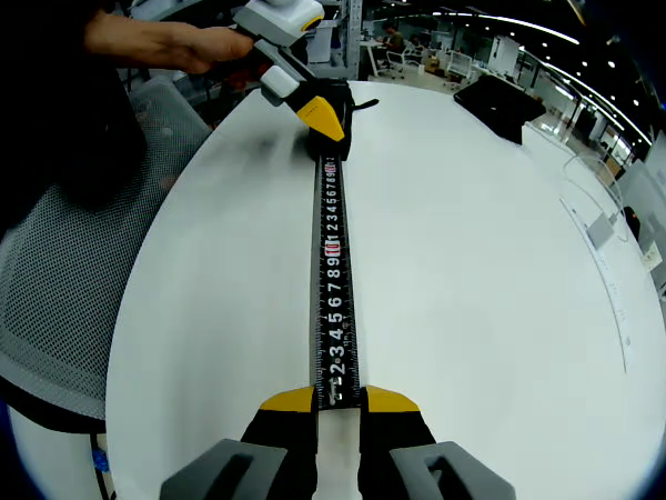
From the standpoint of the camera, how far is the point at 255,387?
0.399 feet

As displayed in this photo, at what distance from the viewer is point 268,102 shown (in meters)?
0.40

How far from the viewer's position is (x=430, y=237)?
0.19 meters

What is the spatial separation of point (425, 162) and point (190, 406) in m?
0.33

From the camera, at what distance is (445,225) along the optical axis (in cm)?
19.8

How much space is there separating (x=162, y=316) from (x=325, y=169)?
0.20 m

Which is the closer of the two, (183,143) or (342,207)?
(342,207)

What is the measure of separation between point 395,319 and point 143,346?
0.20 metres

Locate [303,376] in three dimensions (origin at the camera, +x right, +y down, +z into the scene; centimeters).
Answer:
(-1.8, 7.6, 12.7)

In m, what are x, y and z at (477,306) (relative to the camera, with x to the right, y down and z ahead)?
(0.111, 0.041, 0.152)

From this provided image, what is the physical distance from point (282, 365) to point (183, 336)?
3.10 inches

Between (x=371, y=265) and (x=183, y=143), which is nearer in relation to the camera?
(x=371, y=265)

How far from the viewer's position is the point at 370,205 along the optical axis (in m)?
0.21

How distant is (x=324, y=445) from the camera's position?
0.10 m

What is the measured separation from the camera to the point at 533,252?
0.603ft

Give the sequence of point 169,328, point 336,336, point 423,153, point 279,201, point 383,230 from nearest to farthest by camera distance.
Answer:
point 336,336
point 169,328
point 383,230
point 279,201
point 423,153

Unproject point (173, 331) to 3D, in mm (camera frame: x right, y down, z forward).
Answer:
(-120, 58, 139)

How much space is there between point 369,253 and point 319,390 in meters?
0.11

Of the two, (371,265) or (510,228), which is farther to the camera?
(510,228)

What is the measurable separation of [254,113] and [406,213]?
344mm

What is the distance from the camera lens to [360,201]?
211mm

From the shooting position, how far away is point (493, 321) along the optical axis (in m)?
0.14

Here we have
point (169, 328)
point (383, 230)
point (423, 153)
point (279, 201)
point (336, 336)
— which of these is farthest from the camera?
point (423, 153)
